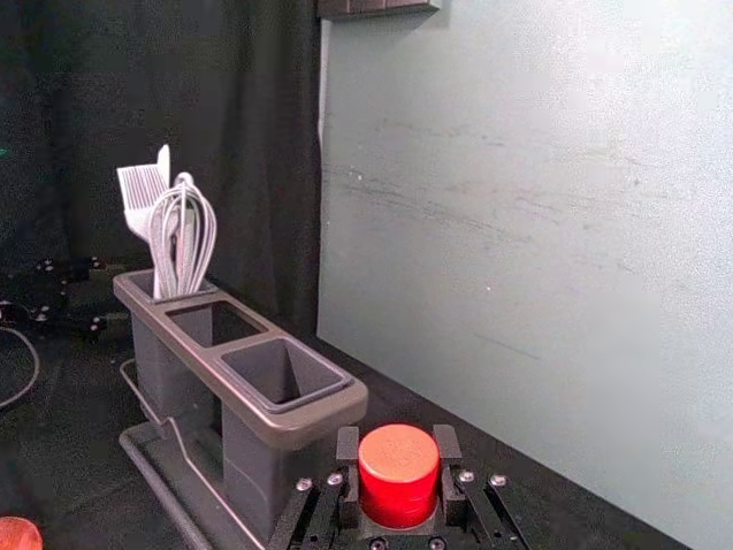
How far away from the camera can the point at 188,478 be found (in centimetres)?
36.7

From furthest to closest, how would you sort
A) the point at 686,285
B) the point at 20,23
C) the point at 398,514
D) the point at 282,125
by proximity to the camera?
the point at 282,125, the point at 20,23, the point at 686,285, the point at 398,514

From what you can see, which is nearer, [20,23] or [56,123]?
[20,23]

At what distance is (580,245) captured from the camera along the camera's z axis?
66.6cm

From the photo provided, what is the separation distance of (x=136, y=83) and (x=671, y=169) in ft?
2.772

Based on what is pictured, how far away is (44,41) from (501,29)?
699 mm

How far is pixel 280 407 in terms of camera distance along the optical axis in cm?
21.1

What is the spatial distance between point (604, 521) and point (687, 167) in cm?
43.7

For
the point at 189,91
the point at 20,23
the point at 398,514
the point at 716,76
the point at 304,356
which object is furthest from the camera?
the point at 189,91

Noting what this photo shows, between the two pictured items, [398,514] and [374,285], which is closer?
[398,514]

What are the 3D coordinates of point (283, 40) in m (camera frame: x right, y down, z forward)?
(-0.162, -0.458, 0.880)

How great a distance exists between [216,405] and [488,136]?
57.6 cm

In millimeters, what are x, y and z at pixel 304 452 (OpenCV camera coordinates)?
(-31, 89, 227)

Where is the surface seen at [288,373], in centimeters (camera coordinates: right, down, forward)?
(-4.8, 6.1, 28.0)

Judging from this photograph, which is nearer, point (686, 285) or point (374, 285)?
point (686, 285)

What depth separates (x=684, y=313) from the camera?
59.2 cm

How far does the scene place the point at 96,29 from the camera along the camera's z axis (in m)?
0.726

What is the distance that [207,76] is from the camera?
0.849m

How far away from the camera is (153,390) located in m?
0.349

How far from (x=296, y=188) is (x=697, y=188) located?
710 millimetres

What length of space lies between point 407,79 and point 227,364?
710 millimetres

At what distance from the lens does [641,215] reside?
60.5 cm

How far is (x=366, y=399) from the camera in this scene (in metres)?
0.233
